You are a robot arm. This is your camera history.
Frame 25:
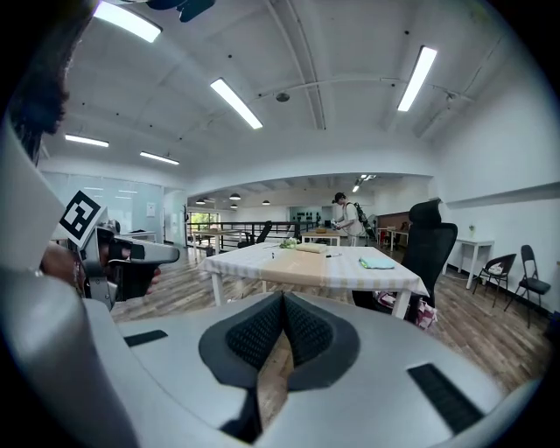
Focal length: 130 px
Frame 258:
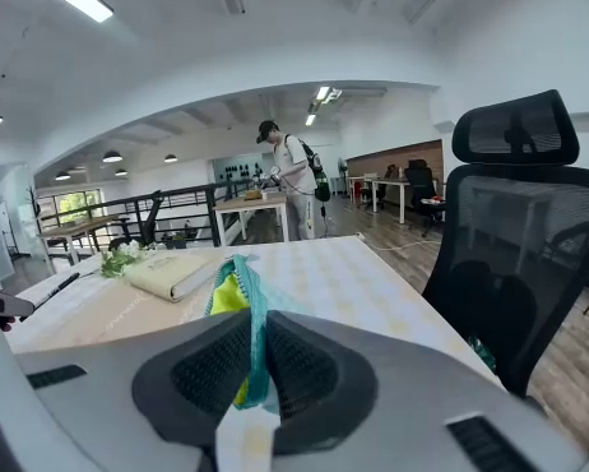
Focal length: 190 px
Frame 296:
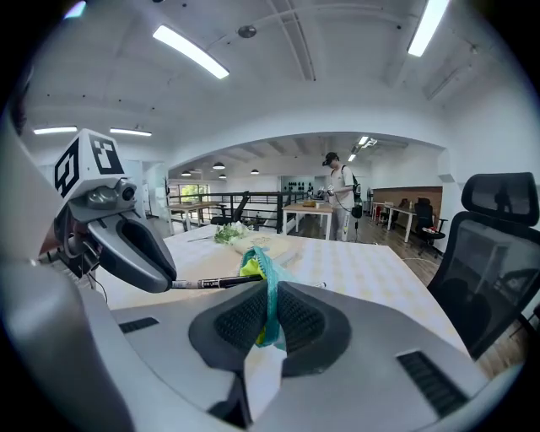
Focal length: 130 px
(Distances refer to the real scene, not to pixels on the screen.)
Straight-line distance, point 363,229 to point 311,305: 14.6 ft.
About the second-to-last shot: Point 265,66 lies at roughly 6.6 ft from the camera.
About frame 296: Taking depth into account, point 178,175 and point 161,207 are 5.2 ft apart.
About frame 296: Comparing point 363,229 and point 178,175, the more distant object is point 178,175.
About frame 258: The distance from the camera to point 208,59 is 6.1 ft.
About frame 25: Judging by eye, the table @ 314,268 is 2.3 ft from the camera.
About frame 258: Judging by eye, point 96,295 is 1.2 ft from the camera.
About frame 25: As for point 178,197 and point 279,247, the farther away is point 178,197.
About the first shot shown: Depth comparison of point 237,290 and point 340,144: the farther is point 340,144.
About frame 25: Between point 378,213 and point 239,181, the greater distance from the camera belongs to point 378,213.
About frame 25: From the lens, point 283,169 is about 11.6 ft away.
